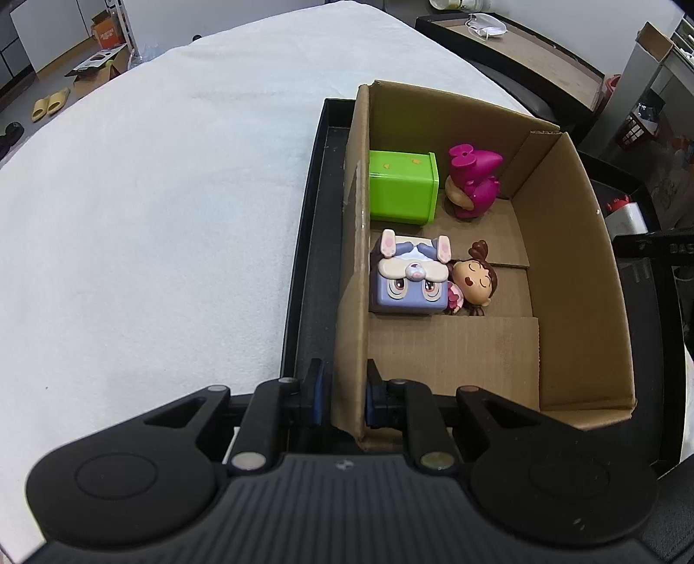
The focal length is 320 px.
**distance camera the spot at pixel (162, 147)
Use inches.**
Somewhere near 10.5 inches.

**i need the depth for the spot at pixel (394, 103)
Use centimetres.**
It's roughly 17.6 centimetres from the lens.

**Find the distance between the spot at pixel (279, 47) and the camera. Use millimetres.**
Depth: 342 millimetres.

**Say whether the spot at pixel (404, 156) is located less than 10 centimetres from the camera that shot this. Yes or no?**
No

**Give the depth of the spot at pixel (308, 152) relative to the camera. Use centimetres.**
It's about 26.7 centimetres away.

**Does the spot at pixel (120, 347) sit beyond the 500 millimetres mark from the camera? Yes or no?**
No

